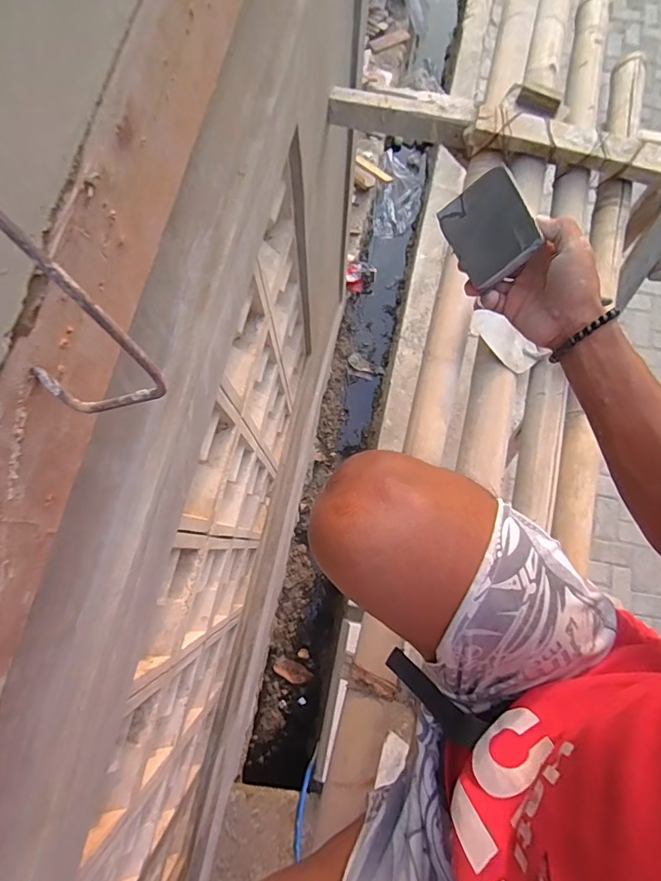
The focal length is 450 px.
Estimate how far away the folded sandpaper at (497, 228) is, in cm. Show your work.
Endpoints: (468, 186), (515, 274)
True size ≈ 9.4 cm
Apparent size = √((515 - 468)² + (274 - 186)²) = 100 px
Depth = focal length · true size / apparent size = 450 · 9.4 / 100 = 42.3 cm
